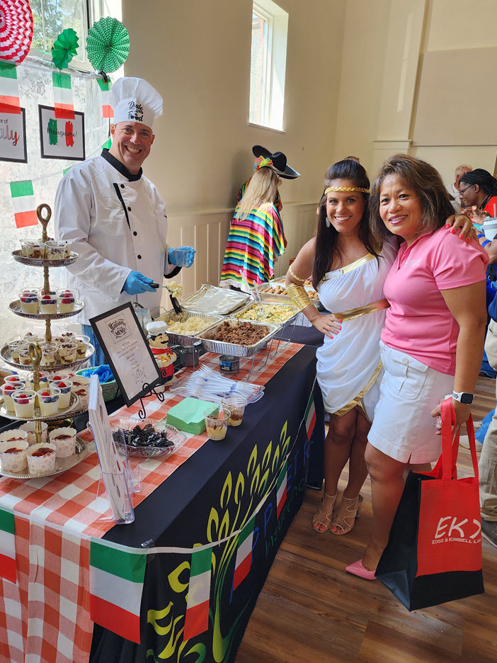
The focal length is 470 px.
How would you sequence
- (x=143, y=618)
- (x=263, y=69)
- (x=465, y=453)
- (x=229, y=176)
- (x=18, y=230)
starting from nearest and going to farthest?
(x=143, y=618) → (x=18, y=230) → (x=465, y=453) → (x=229, y=176) → (x=263, y=69)

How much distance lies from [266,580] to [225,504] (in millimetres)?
807

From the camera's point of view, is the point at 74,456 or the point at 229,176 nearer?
the point at 74,456

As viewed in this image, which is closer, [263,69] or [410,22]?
[263,69]

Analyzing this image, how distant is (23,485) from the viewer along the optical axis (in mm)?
1065

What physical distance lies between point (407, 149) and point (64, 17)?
498cm

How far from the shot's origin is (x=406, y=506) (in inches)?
57.6

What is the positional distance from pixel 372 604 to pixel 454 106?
599 centimetres

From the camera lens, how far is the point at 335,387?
1.90m

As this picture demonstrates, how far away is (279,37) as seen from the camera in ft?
14.9

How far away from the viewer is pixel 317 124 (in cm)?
584

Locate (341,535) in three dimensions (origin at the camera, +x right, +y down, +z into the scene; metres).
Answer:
(0.41, 0.89, 2.09)

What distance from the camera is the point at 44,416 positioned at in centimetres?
110

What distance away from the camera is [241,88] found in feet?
12.5

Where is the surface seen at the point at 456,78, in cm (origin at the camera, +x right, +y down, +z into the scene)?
(257, -313, 578)

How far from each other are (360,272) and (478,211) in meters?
2.63

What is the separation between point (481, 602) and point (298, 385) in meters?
1.07

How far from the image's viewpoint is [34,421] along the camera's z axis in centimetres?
117

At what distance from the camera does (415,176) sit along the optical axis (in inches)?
56.2

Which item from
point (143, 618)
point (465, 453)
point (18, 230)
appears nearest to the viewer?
point (143, 618)

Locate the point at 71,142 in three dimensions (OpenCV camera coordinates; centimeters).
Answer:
(-88, -94, 230)

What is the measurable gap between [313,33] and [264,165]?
2.64 m

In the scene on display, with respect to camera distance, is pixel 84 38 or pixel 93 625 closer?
pixel 93 625
